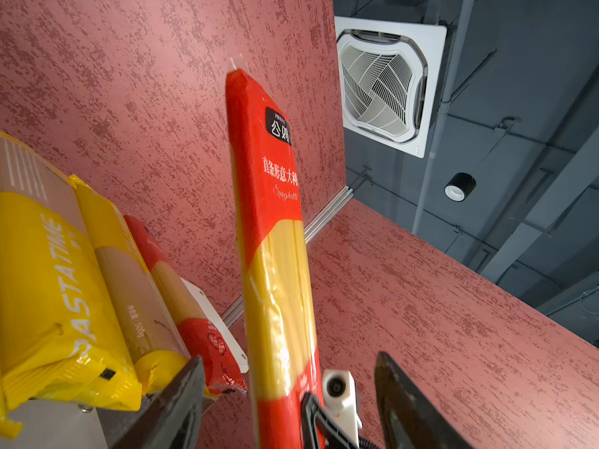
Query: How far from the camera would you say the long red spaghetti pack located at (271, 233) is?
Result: Around 6.8 inches.
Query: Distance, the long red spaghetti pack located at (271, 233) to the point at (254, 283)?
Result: Around 1.3 inches.
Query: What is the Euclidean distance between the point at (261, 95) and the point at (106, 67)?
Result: Around 12.0 inches.
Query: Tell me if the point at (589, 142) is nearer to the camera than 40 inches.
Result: No.
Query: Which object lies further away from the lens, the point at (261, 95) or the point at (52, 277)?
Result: The point at (261, 95).
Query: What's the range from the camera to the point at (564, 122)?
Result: Around 82.7 inches.
